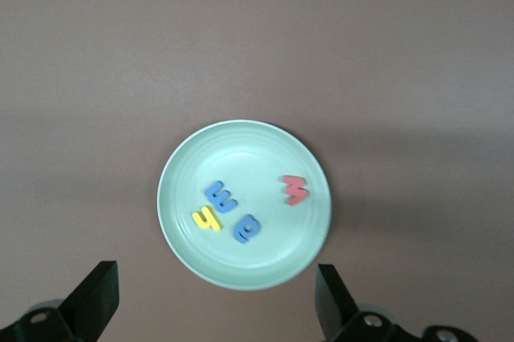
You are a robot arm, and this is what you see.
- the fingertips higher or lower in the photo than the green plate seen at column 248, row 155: lower
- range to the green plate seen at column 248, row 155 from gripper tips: 9.3 in
